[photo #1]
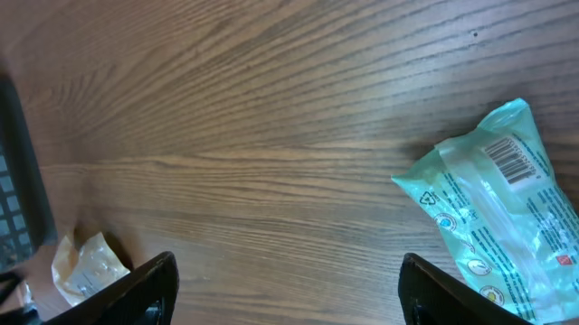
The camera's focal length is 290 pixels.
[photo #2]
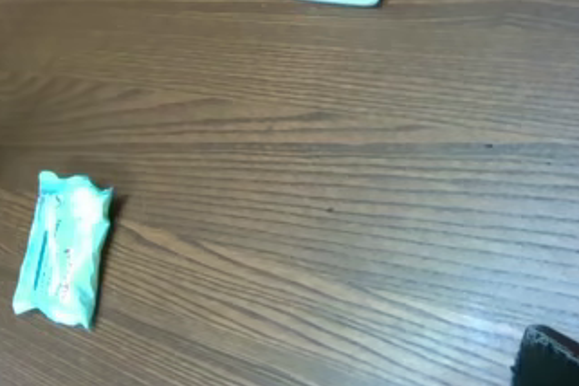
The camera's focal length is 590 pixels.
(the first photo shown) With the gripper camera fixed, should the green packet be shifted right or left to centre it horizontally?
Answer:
left
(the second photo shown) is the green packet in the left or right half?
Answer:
left
